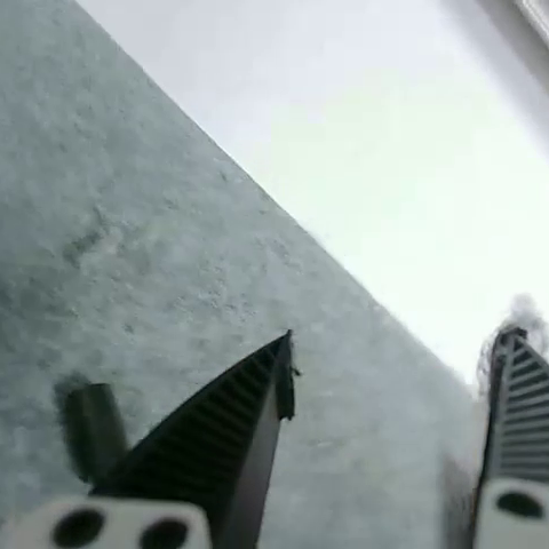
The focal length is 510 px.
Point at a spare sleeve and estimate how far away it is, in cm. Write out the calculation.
Pixel: (89, 426)
Edges: (65, 440), (123, 427)
Apparent size = √((123 − 65)² + (440 − 427)²) = 59 px
Physical size ≈ 2.1 cm
Distance from the camera = focal length × physical size ÷ apparent size = 510 × 2.1 ÷ 59 = 18.2 cm
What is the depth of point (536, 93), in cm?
38.6
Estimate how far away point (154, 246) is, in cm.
28.6
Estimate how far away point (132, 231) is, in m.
0.28
